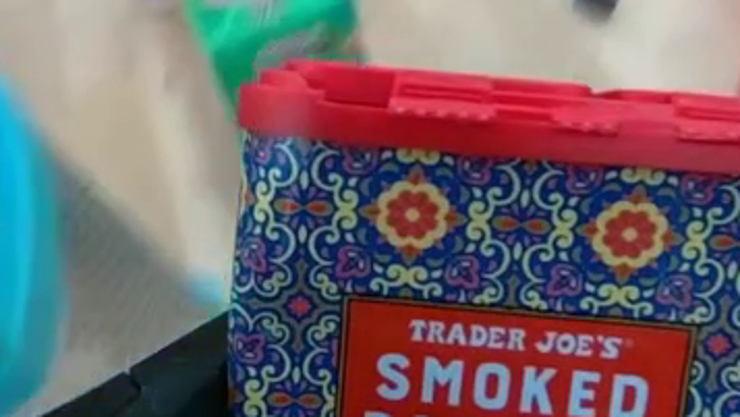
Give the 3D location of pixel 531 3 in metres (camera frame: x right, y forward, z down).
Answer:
(0.115, 0.469, -0.146)

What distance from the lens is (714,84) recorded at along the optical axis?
41.5 centimetres

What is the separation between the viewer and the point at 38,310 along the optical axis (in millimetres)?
163

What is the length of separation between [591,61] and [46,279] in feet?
1.20

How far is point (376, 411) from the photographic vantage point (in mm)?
70

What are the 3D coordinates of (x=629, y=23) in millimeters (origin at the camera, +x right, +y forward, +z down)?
(179, 450, -127)

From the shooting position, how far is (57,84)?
0.47 m

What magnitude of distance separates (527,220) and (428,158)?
12mm

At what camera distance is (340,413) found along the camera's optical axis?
0.230 ft

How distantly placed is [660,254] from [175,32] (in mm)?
469

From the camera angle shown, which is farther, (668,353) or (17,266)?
(17,266)

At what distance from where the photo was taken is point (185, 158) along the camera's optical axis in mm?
418

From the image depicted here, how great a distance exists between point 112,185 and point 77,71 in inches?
4.29

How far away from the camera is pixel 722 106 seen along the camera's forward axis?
7.3cm

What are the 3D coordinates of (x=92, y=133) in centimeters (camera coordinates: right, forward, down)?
(-17.7, 43.7, -4.8)

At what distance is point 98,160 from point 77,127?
0.113 ft

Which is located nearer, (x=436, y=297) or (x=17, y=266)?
(x=436, y=297)

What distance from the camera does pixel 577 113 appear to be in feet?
0.22

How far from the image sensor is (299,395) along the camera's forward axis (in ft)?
0.23

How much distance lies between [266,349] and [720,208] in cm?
4.8

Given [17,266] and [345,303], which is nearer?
[345,303]
